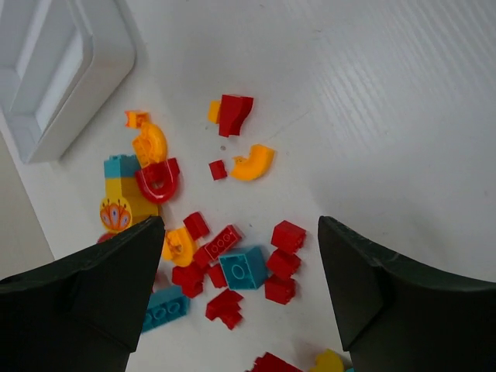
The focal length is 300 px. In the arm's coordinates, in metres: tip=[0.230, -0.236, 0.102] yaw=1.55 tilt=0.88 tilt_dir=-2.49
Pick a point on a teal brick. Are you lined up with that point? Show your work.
Teal brick: pixel (243, 267)
Where the gripper would land if lowered straight down: (316, 189)
Gap right in the picture ≈ -0.053 m
Gap up in the picture ≈ -0.069 m
Picture right, in the arm's axes = (cos(yaw), sin(yaw)) = (cos(1.55), sin(1.55)) = (0.021, 1.000)
Picture up, in the arm's axes = (-sin(yaw), cos(yaw)) = (-1.000, 0.021)
Move = gap right × picture right + gap up × picture up = -0.053 × (0.021, 1.000) + (-0.069) × (-1.000, 0.021) = (0.068, -0.054) m
New position = tip + move = (0.230, -0.236) + (0.068, -0.054) = (0.298, -0.290) m
Length of the move = √(0.068² + (-0.054)²) = 0.087 m
Lined up (within 0.02 m)? 0.087 ≥ 0.02, so no
